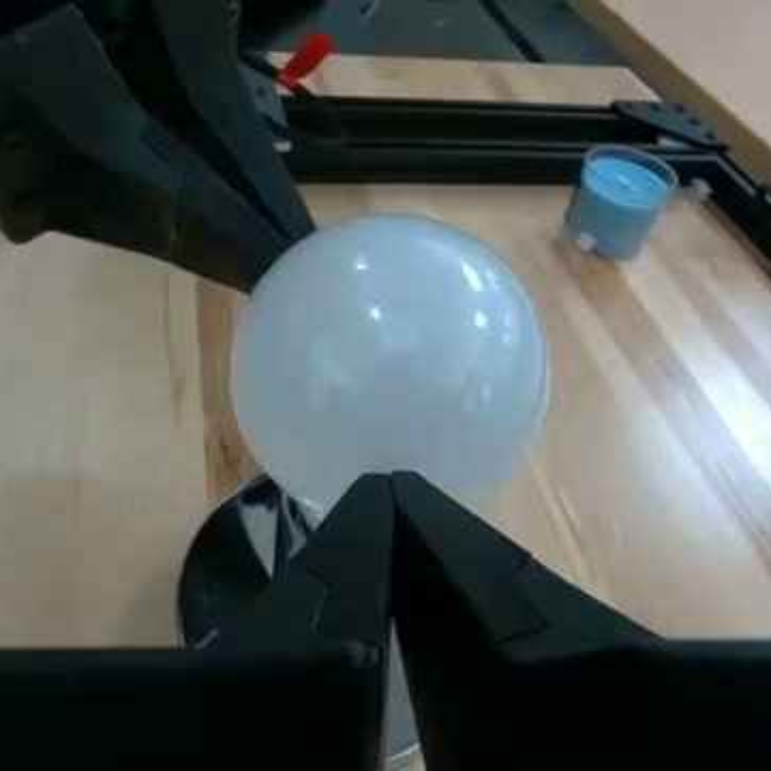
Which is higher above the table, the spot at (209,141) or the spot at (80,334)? spot at (209,141)
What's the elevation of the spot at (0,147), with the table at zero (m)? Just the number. 0.144
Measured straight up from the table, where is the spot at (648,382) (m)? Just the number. 0.000
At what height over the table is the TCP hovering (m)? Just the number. 0.130
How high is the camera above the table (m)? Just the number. 0.221
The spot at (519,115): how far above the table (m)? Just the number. 0.015
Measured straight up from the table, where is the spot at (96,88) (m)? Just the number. 0.155
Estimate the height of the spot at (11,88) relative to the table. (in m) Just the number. 0.157
